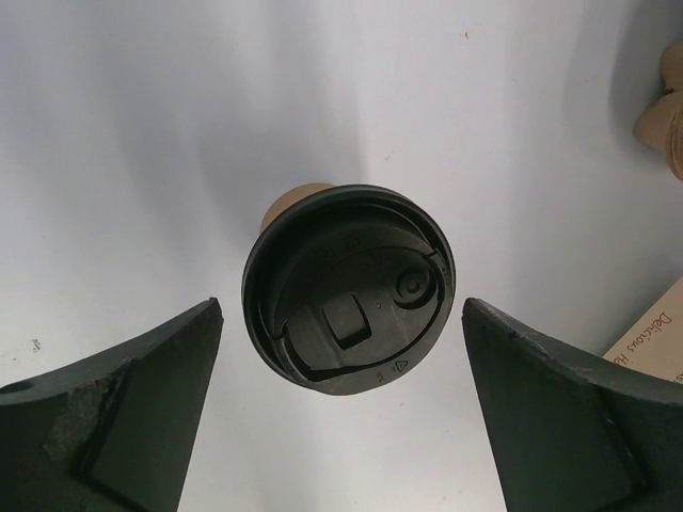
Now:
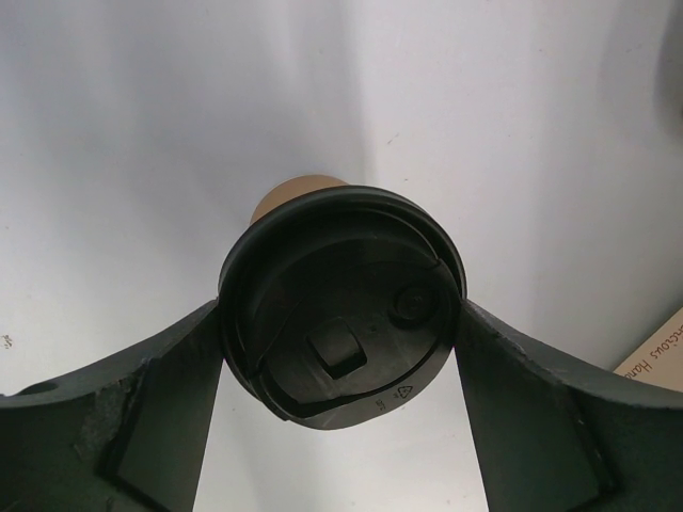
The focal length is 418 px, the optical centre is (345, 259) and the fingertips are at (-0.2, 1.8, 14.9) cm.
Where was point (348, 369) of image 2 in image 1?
[354, 341]
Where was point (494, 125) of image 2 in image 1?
[475, 142]
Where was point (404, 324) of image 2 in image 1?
[405, 304]
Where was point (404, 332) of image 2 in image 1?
[404, 311]
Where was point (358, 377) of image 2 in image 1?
[362, 349]
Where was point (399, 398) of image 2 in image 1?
[396, 371]
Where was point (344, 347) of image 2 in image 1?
[352, 322]
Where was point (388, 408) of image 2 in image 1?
[386, 379]
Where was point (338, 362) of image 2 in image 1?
[346, 336]
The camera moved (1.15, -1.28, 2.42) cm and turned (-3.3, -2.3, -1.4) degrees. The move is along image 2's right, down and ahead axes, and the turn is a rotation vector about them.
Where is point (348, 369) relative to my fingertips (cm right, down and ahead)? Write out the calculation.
Match in image 1: (354, 341)
Lens distortion: small
Without the rotation = (354, 341) rotated by (3.3, 2.3, 1.4) degrees = (369, 317)
Parallax in y = 317 − 369 = -52 px
Pixels from centre = 317 − 259 = 58 px
Depth = (focal length × move down − pixels from centre × move ahead) ÷ parallax = (418 × (-1.28) − 58 × 2.42) ÷ (-52) = (-535.04 − 140.36) ÷ (-52) = -675.4 ÷ (-52) = 13.0 cm
Right of the camera = (x − centre x) × depth ÷ focal length = (348 − 345) × 13.0 ÷ 418 = 0.1 cm
Down from the camera = (y − centre y) × depth ÷ focal length = (369 − 259) × 13.0 ÷ 418 = 3.4 cm
From the fingertips = (right, down, depth) − fingertips = (0.1, 3.4, 13.0) − (-0.2, 1.8, 14.9) = (0.3, 1.6, -1.9) cm
Between the fingers? maybe
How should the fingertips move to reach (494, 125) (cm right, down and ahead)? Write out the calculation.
Match in image 1: (475, 142)
Lens distortion: small
Without the rotation = (475, 142) rotated by (3.3, 2.3, 1.4) degrees = (499, 117)
Parallax in y = 117 − 125 = -8 px, too small to triangulate
Depth by eye ≈ 22.0 cm
Right of the camera = (x − centre x) × depth ÷ focal length = (494 − 345) × 22.0 ÷ 418 = 7.8 cm
Down from the camera = (y − centre y) × depth ÷ focal length = (125 − 259) × 22.0 ÷ 418 = -7.1 cm
From the fingertips = (right, down, depth) − fingertips = (7.8, -7.1, 22.0) − (-0.2, 1.8, 14.9) = (8.0, -8.9, 7.1) cm
Between the fingers? no
